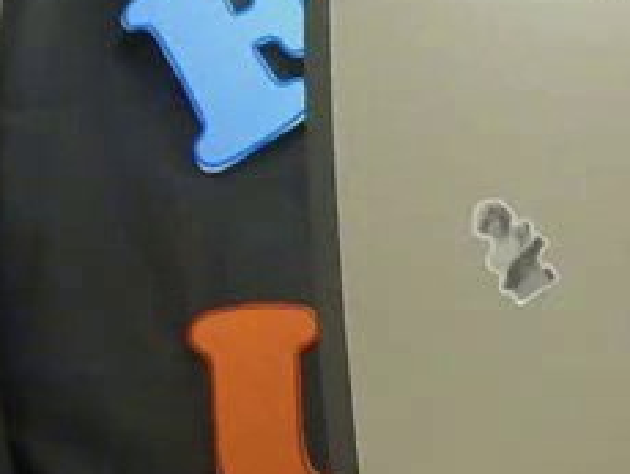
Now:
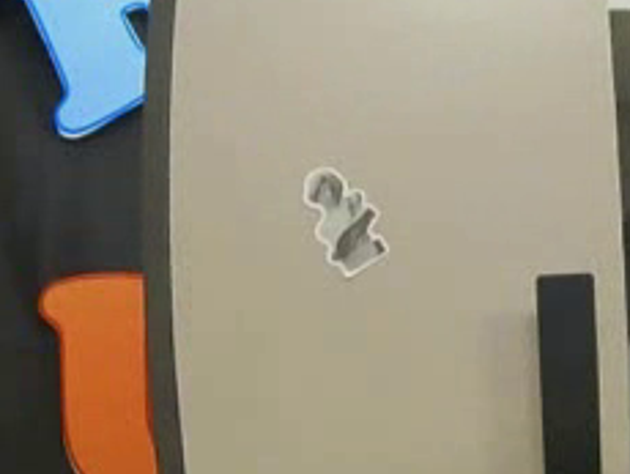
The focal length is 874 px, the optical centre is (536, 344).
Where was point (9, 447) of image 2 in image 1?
out of view
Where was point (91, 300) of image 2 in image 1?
[242, 330]
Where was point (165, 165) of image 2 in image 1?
[332, 198]
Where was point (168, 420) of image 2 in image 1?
[346, 446]
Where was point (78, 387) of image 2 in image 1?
[229, 415]
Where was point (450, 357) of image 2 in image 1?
[622, 380]
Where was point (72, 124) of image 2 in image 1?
[211, 158]
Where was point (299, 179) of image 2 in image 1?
[467, 210]
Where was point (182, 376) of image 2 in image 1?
[356, 405]
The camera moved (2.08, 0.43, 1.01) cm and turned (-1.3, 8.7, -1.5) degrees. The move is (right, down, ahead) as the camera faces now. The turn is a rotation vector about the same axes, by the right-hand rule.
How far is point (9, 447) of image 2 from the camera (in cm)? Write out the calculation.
Same point in image 1: out of view, so can't triangulate
Estimated depth ≈ 85.8 cm
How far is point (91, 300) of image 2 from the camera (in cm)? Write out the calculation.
Same point in image 1: (242, 330)
Lens distortion: too large to triangulate
Estimated depth ≈ 88.3 cm
